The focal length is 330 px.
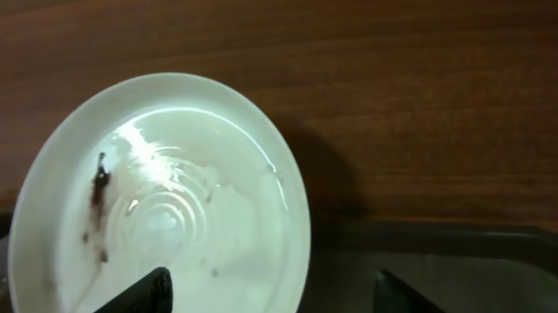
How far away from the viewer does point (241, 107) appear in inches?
7.04

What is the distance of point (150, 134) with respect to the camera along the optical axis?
0.674 feet

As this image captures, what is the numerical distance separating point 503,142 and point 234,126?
0.156 m

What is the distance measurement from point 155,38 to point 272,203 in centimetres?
20.4

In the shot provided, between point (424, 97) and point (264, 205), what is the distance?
5.00 inches

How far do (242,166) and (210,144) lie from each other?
26mm

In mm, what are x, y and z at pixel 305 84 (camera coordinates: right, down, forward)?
(19, -52, 236)

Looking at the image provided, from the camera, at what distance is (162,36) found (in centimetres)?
28.8

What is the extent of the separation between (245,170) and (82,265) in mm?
121

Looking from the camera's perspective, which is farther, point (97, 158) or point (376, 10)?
point (376, 10)

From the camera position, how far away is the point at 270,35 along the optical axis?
26.1 centimetres

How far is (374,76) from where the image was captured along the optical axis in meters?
0.227

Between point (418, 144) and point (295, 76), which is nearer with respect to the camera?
point (418, 144)

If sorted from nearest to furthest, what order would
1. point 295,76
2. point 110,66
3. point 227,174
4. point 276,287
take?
1. point 276,287
2. point 227,174
3. point 295,76
4. point 110,66

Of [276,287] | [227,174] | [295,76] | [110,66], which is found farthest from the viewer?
[110,66]

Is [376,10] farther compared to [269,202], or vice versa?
[376,10]

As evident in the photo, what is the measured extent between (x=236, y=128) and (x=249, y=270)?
0.078m

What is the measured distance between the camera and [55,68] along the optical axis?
11.84 inches

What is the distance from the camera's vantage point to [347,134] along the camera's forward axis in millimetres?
213

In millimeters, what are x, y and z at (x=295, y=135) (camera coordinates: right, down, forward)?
(11, -14, 221)

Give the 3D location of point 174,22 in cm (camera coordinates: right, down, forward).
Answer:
(-9.3, -12.0, 29.1)

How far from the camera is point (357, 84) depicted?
0.746ft

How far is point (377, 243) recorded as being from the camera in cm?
18.0
